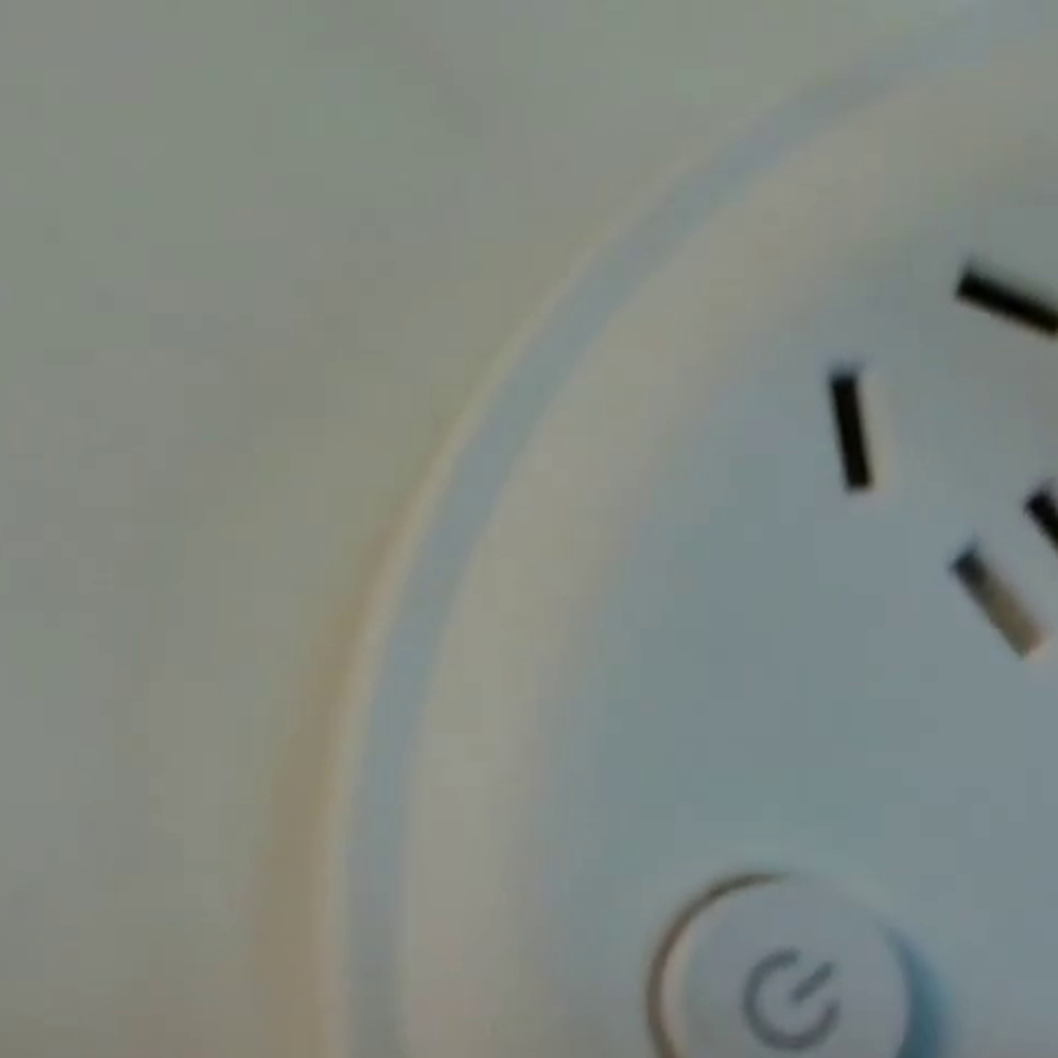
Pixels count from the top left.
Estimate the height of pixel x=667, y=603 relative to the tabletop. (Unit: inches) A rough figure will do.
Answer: Approximately 1 in.
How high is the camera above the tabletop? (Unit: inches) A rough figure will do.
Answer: Approximately 6 in.
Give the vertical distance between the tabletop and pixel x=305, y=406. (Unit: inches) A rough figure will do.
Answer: Approximately 0 in.
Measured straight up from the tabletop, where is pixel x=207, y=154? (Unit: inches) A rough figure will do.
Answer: Approximately 0 in.
